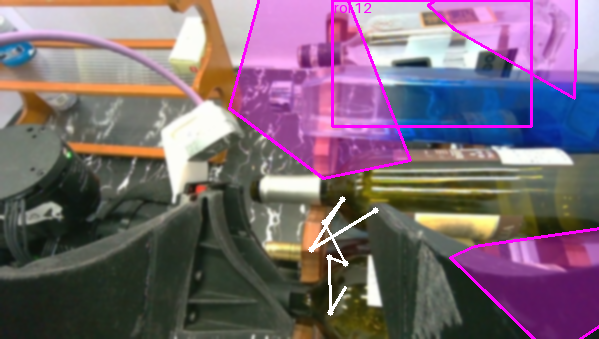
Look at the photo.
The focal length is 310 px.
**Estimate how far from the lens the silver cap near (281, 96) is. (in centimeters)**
The silver cap near (281, 96) lies at roughly 30 cm from the camera.

